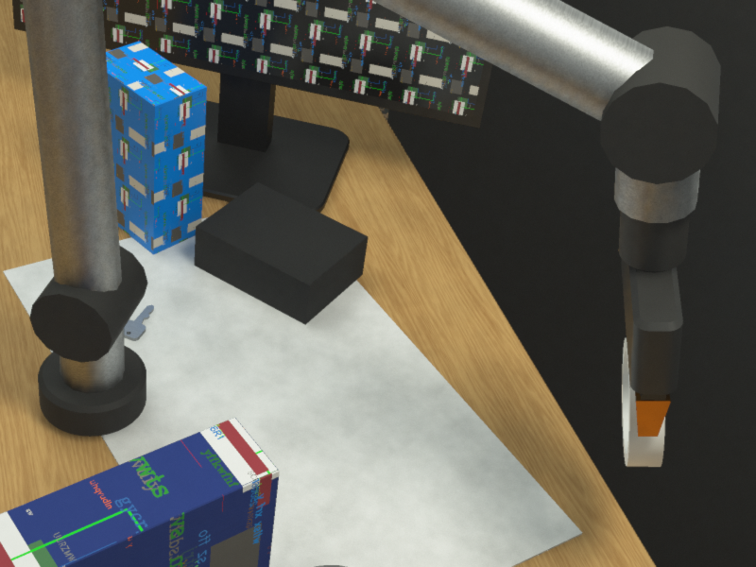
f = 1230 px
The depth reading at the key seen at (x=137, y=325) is 44.0 inches.
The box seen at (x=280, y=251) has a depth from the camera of 45.4 inches.
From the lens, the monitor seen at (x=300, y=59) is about 49.4 inches away.
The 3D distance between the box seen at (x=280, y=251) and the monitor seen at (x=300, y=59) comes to 8.8 inches.
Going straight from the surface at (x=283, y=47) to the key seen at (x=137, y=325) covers 13.0 inches.
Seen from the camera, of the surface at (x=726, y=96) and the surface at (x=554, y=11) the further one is the surface at (x=726, y=96).
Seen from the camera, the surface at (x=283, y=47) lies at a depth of 49.2 inches.
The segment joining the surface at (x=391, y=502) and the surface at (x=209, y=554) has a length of 8.5 inches.
